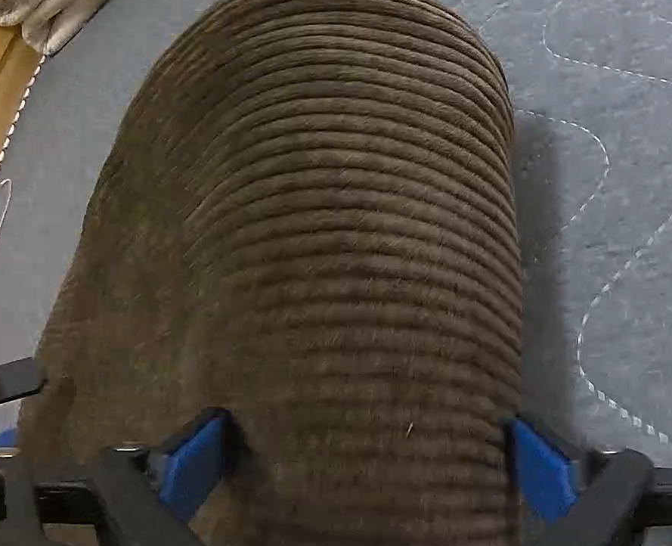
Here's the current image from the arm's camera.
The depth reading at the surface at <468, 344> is 135 mm.
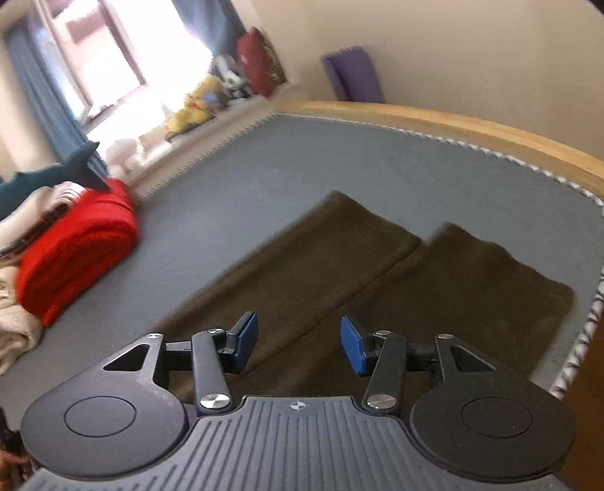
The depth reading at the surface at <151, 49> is 1487 mm.
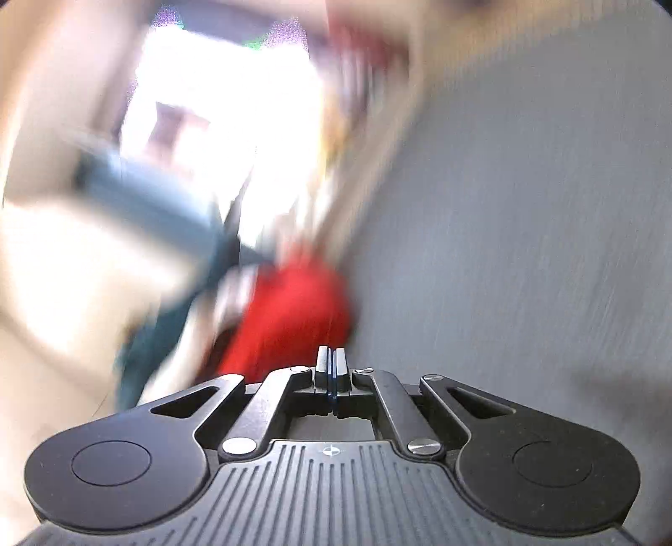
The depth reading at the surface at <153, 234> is 1749 mm.
